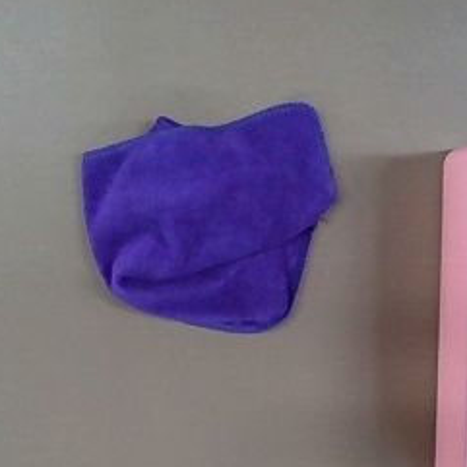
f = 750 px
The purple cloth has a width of 175 mm.
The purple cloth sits 549 mm from the camera.
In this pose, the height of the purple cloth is 26 mm.
